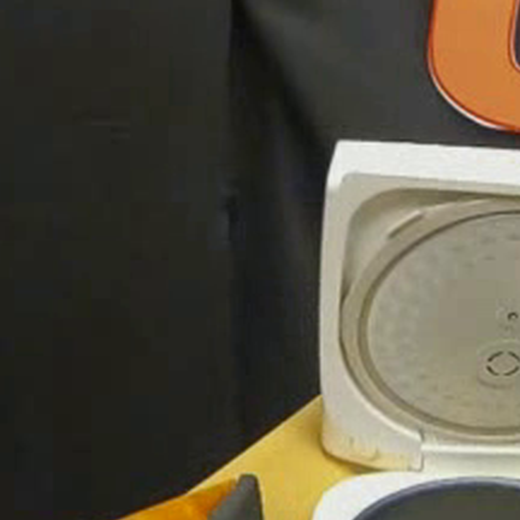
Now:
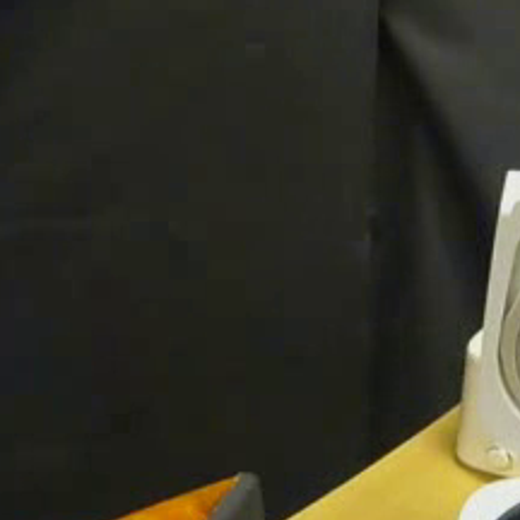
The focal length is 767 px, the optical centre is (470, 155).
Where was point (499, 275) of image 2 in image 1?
[333, 254]
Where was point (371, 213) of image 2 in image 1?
[227, 194]
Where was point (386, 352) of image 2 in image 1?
[250, 340]
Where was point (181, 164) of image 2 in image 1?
[24, 147]
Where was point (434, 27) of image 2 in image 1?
out of view
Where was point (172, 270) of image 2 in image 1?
[20, 260]
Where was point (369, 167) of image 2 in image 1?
[222, 146]
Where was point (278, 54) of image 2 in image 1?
[123, 28]
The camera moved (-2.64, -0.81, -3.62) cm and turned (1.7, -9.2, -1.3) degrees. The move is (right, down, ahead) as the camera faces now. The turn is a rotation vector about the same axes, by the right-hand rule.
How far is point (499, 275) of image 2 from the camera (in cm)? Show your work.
In image 1: (333, 254)
Lens distortion: too large to triangulate
Depth by eye ~ 42.2 cm
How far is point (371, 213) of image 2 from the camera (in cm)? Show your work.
In image 1: (227, 194)
Lens distortion: too large to triangulate
Depth by eye ~ 102.4 cm
